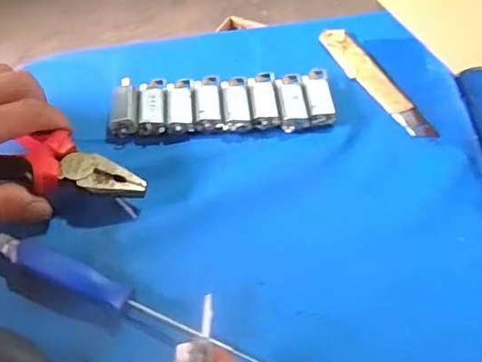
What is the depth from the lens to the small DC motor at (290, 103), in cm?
40.3
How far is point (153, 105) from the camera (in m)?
0.397
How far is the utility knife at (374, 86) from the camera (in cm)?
42.2
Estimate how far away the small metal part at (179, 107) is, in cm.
40.5
